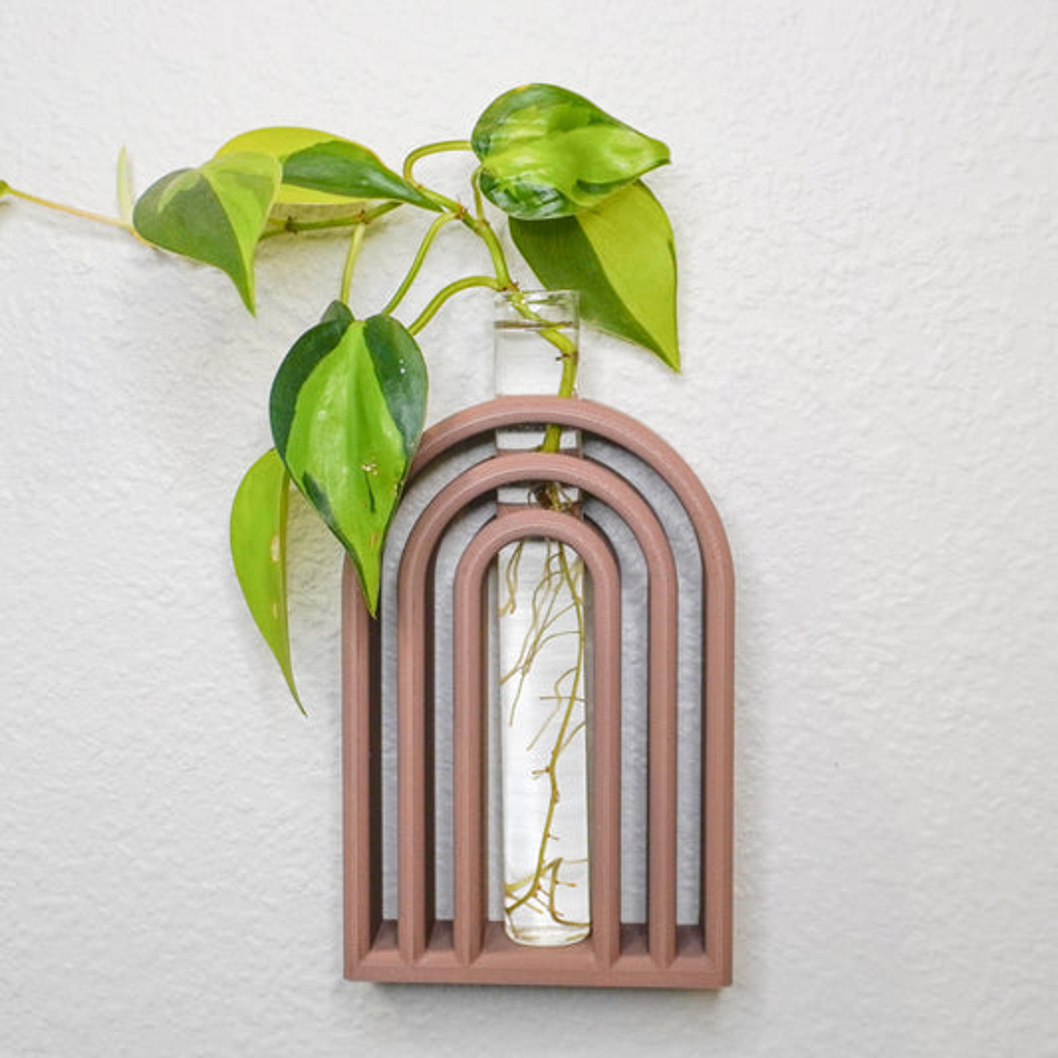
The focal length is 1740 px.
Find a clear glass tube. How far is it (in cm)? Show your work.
Position in the image: (542, 656)
Edge pixels: (536, 292), (548, 941)
Apparent span = √((548 - 536)² + (941 - 292)²) = 649 px
Physical span ≈ 15.4 cm
Depth = focal length · physical span / apparent span = 1740 · 15.4 / 649 = 41.3 cm
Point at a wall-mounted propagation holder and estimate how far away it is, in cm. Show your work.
Position in the image: (455, 711)
Edge pixels: (523, 981), (566, 401)
Apparent span = √((566 - 523)² + (981 - 401)²) = 582 px
Physical span ≈ 13.7 cm
Depth = focal length · physical span / apparent span = 1740 · 13.7 / 582 = 41.0 cm
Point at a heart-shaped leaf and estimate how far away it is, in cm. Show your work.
Position in the image: (354, 425)
Edge pixels: (342, 306), (374, 612)
Apparent span = √((374 - 342)² + (612 - 306)²) = 308 px
Physical span ≈ 6.8 cm
Depth = focal length · physical span / apparent span = 1740 · 6.8 / 308 = 38.4 cm
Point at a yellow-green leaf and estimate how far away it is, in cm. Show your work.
Position in the image: (264, 554)
Edge pixels: (257, 461), (302, 711)
Apparent span = √((302 - 257)² + (711 - 461)²) = 254 px
Physical span ≈ 5.9 cm
Depth = focal length · physical span / apparent span = 1740 · 5.9 / 254 = 40.4 cm
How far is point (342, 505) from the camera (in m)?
0.380
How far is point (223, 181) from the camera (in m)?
0.375
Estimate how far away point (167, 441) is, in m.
0.436
